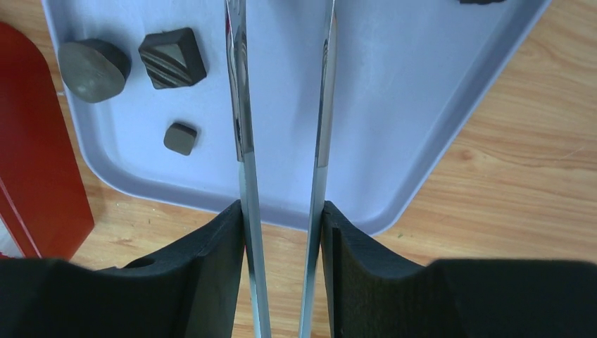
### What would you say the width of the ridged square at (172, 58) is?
About 1.1 in.

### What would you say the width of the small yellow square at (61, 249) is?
I don't see any small yellow square in this image.

